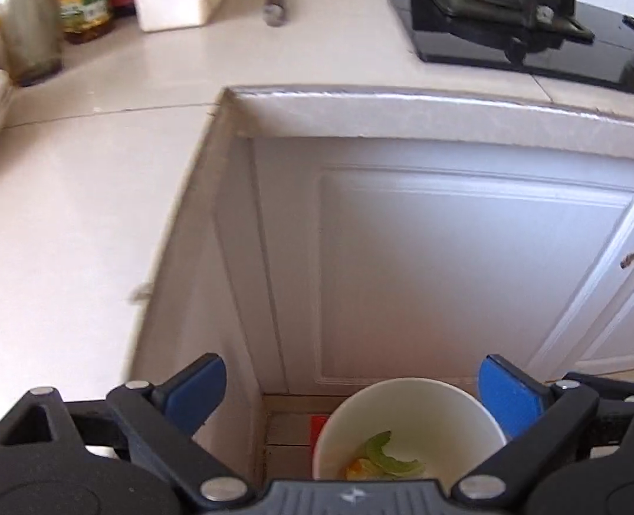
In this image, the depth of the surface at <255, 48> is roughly 41.4 cm.
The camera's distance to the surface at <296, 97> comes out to 36.2 cm.
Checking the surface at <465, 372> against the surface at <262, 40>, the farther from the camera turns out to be the surface at <465, 372>.
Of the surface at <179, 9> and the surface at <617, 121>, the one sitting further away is the surface at <179, 9>.
